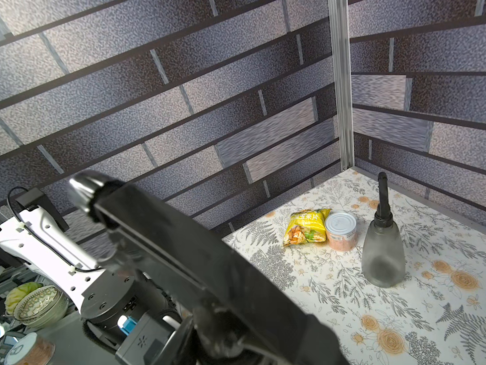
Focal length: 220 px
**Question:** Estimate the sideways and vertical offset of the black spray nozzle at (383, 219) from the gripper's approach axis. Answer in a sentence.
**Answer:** It's 24.6 cm right and 12.4 cm down in the gripper's frame.

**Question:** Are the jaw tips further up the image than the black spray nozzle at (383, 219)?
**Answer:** No.

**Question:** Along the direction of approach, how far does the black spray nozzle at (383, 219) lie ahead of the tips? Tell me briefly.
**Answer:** Looks like 29.4 cm.

